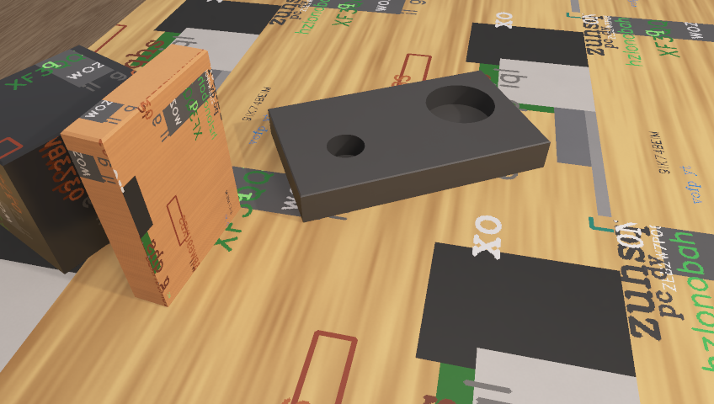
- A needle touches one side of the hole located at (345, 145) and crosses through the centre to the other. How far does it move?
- 0.018 metres
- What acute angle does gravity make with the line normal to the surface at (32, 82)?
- 0 degrees
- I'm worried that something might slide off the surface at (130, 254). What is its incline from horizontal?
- 90 degrees
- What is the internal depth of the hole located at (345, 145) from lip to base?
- 0.012 metres
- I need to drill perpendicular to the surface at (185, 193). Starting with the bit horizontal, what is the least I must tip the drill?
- 0 degrees
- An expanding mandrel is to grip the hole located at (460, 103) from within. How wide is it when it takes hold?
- 0.034 metres
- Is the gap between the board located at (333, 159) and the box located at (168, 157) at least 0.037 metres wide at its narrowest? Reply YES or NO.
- NO
